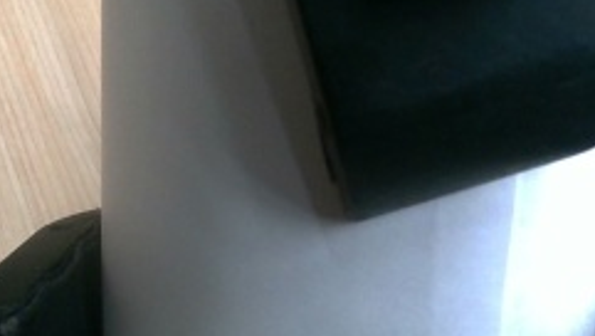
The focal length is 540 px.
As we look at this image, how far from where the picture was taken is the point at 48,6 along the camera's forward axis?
28.9 cm

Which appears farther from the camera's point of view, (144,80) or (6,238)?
(6,238)

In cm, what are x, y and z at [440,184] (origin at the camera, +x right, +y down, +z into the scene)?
(1.4, 0.2, 5.4)

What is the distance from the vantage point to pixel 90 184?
0.234 metres

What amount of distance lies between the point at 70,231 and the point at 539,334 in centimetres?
6.8

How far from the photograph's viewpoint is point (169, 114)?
0.198 feet

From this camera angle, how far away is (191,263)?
0.061 m

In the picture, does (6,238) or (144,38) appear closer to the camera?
(144,38)

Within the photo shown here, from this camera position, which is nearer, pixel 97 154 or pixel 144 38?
pixel 144 38

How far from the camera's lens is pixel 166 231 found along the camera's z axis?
2.47 inches

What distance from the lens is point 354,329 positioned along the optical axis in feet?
0.192

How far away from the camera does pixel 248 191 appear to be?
0.058m

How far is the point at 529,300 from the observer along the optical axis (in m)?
0.061

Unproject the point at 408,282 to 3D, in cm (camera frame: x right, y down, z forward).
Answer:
(1.2, 1.3, 5.8)

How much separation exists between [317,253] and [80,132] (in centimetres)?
21.8

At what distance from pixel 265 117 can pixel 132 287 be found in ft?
0.098

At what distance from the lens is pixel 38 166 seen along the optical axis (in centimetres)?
21.4

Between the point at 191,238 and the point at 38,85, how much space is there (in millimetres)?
216

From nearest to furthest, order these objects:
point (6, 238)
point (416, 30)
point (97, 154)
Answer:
point (416, 30), point (6, 238), point (97, 154)

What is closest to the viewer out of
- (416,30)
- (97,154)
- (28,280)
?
(416,30)

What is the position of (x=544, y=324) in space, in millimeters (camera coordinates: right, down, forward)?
(29, 19, 62)

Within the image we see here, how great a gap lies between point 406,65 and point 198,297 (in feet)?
0.114

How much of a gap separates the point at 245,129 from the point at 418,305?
2.7 centimetres
